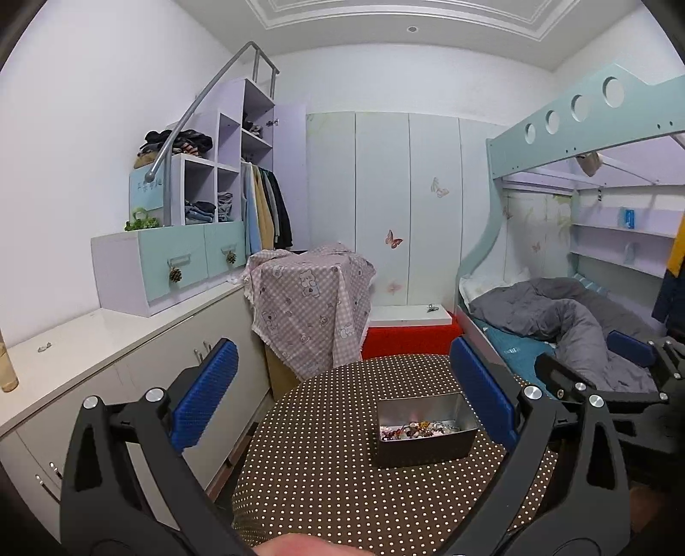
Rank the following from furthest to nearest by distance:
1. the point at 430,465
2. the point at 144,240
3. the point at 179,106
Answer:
1. the point at 179,106
2. the point at 144,240
3. the point at 430,465

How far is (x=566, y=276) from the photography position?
1748mm

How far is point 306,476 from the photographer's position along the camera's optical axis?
281 mm

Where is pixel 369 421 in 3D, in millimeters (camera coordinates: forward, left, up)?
(407, -44, -276)

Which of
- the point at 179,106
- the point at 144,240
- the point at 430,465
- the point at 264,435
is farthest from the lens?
the point at 179,106

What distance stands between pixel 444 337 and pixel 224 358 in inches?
67.53

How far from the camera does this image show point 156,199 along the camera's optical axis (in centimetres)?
86.7

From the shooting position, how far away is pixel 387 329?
1642mm

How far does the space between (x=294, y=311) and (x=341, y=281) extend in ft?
0.908

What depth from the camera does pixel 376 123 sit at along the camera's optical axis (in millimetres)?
1756

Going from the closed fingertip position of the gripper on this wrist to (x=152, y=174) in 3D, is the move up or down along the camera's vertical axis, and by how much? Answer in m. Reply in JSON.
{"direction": "up", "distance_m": 0.357}

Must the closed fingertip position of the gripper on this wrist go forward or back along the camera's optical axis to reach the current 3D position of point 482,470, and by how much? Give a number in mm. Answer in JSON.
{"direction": "forward", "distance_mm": 123}

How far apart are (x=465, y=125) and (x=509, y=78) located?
0.780 metres

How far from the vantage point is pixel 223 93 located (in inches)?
49.54

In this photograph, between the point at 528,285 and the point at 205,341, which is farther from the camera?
the point at 528,285

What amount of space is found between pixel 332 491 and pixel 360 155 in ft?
6.251

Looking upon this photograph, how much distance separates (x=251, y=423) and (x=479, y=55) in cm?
316.2

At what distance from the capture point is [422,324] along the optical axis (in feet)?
5.447

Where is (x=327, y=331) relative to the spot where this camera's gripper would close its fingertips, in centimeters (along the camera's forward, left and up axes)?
(110.0, 8.0, -28.2)

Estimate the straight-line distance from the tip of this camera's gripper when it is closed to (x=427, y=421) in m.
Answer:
0.361

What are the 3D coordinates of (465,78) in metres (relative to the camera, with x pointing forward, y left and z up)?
(1.608, -0.994, 1.532)

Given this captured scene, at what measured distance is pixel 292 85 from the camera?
5.765ft

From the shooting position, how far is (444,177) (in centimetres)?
177.3

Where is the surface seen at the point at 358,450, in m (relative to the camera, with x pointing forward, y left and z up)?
(0.338, -0.022, -0.289)

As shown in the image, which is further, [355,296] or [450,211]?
[450,211]

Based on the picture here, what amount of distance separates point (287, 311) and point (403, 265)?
99.0cm

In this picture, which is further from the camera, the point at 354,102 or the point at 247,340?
the point at 354,102
